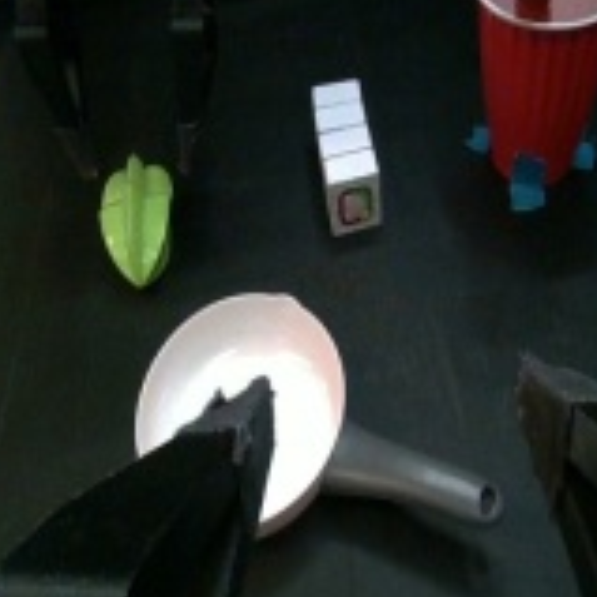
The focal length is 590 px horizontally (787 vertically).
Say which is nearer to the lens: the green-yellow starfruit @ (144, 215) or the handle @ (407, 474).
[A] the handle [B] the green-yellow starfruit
[A]

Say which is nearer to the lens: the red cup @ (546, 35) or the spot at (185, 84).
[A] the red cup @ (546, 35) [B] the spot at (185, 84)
[A]

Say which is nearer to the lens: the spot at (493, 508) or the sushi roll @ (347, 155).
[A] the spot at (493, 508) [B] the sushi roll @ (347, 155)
[A]

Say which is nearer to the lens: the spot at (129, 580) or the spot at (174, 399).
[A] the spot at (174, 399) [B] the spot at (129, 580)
[B]

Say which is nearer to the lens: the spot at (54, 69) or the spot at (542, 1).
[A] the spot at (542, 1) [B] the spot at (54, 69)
[A]

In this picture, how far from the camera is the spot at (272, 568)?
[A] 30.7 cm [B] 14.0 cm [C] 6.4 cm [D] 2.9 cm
[A]

